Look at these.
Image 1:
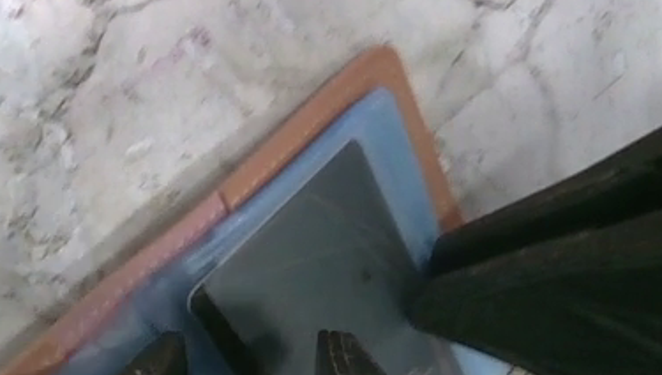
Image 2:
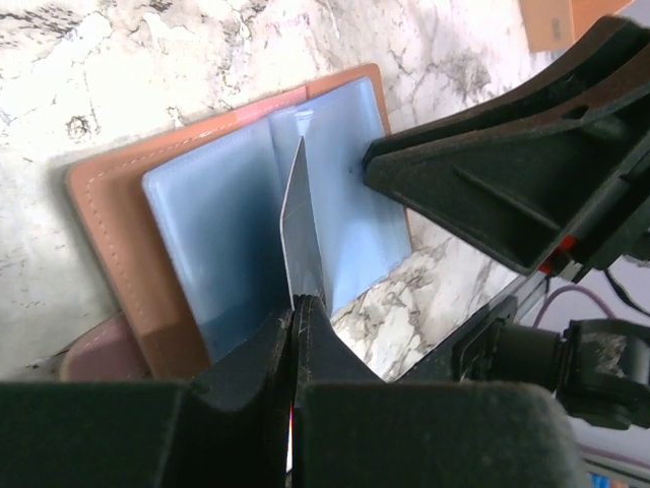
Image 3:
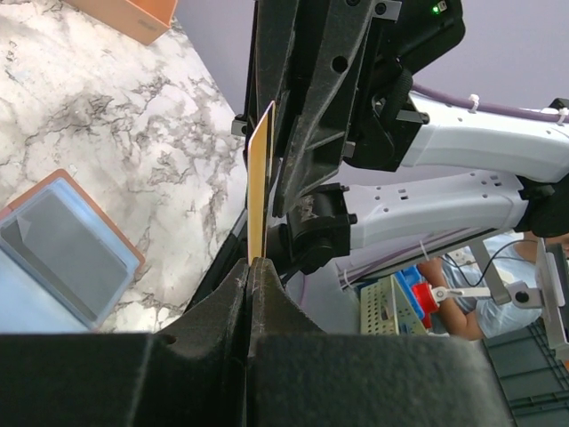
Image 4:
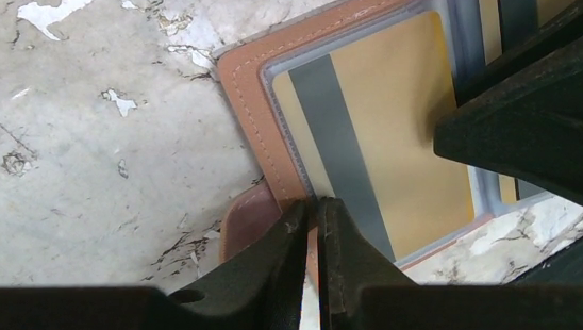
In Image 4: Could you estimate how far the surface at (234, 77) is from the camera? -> 12.9 cm
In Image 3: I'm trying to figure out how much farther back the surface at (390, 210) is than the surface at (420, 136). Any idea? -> 9.1 cm
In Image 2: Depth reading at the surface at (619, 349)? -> 36.4 cm
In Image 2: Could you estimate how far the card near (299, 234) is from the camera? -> 15.6 cm
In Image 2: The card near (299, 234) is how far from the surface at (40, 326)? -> 8.2 cm
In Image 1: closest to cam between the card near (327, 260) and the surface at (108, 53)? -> the surface at (108, 53)
